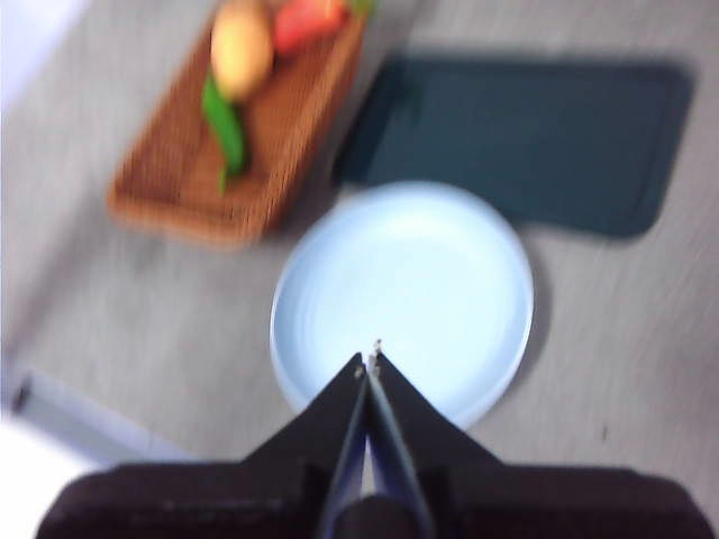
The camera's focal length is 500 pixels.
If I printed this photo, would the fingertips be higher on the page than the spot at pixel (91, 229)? No.
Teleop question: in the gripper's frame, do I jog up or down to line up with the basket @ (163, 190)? down
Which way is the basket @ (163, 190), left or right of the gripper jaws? left
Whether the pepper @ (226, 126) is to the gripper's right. No.
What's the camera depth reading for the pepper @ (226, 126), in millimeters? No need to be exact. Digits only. 488
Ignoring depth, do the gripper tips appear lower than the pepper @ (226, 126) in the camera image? Yes.
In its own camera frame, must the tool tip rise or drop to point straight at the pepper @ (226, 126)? up
